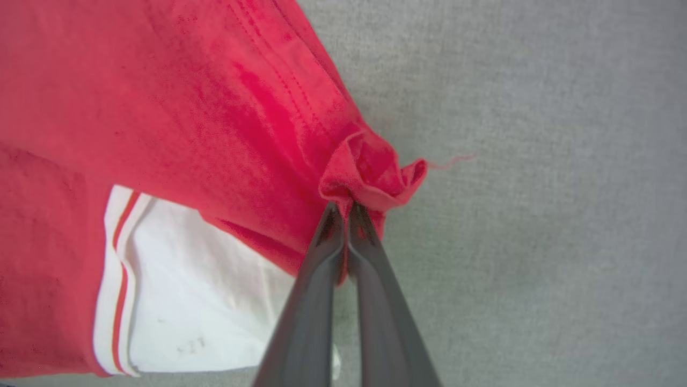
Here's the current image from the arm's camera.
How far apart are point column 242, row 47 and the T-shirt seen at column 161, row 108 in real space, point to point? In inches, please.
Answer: 1.8 in.
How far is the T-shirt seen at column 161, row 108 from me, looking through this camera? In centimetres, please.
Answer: 11.5 cm.
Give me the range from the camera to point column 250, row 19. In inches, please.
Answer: 4.4 in.
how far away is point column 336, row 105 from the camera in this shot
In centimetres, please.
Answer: 11.6 cm.
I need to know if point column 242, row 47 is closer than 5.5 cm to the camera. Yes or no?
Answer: No.
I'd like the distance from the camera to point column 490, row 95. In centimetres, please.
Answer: 12.1 cm.
